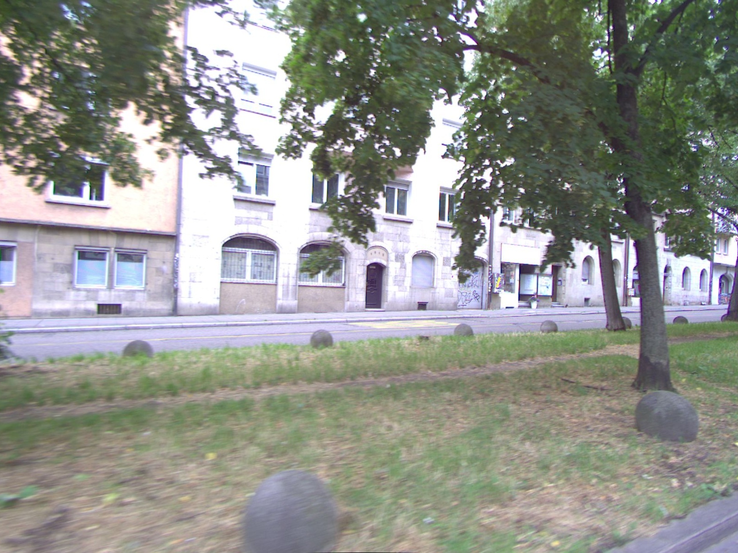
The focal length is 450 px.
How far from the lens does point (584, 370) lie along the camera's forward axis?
6948 millimetres

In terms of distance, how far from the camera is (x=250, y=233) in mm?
18506

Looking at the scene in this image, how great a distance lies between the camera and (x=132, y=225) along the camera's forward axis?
15.9m

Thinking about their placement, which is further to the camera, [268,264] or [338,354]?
[268,264]

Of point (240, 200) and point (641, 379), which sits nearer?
point (641, 379)

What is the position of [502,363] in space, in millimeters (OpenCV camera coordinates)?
(2277, 1430, 7752)

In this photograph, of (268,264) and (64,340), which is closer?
(64,340)

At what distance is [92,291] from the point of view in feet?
50.5

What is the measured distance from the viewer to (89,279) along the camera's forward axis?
15519mm

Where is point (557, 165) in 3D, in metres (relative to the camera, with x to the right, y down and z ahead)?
(2.07, -1.17, 5.00)

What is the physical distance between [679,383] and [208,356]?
22.2ft

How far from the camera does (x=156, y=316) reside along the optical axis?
49.6 ft

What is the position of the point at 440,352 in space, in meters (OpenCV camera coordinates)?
(1.26, 1.30, 8.02)

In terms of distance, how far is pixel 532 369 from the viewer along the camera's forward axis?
267 inches

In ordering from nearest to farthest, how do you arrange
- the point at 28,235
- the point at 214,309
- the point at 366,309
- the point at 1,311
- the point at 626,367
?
the point at 1,311
the point at 626,367
the point at 28,235
the point at 214,309
the point at 366,309

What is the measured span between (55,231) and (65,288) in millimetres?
1810

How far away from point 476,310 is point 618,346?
12218 mm

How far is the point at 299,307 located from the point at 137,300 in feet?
20.6

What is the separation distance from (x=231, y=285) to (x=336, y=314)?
4356 mm

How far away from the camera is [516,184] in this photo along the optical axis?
5634 millimetres

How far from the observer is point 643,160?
6.53 m

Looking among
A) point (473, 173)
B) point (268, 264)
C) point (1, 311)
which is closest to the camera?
point (1, 311)

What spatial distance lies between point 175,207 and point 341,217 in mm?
11765
